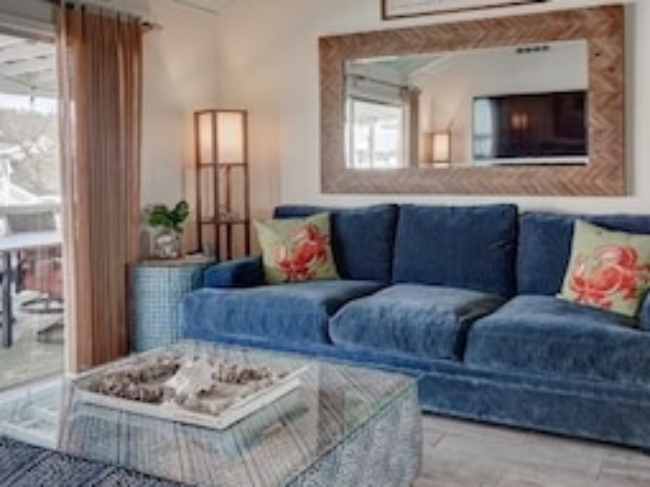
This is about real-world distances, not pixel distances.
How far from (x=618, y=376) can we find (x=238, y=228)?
2726 mm

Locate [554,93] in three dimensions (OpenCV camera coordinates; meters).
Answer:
(1.26, -0.84, 3.72)

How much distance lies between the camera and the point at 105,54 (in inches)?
151

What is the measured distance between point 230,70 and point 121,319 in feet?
6.07

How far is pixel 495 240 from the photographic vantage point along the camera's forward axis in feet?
12.1

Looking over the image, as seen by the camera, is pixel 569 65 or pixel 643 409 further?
pixel 569 65

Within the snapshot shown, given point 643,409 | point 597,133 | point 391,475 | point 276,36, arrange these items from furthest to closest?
point 276,36, point 597,133, point 643,409, point 391,475

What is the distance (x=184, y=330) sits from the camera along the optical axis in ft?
12.8

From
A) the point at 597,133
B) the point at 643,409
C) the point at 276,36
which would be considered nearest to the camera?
the point at 643,409

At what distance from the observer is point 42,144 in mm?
4024

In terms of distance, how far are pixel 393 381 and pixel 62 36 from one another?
8.40ft

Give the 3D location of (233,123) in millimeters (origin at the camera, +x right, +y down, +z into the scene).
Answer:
(-606, -814, 4568)

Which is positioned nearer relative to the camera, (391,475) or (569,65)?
(391,475)

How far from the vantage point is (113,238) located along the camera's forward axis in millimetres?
3994

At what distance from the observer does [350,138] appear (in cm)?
437

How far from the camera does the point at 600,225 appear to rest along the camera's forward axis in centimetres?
343

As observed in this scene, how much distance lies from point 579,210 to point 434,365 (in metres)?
1.28

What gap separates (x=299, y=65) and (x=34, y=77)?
1609mm

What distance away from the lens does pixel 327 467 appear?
1887mm

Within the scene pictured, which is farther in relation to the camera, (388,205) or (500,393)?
(388,205)

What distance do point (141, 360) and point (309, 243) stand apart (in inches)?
62.9

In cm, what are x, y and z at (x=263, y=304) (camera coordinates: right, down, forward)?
(-31, 29, 357)

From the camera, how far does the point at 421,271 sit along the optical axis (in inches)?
151
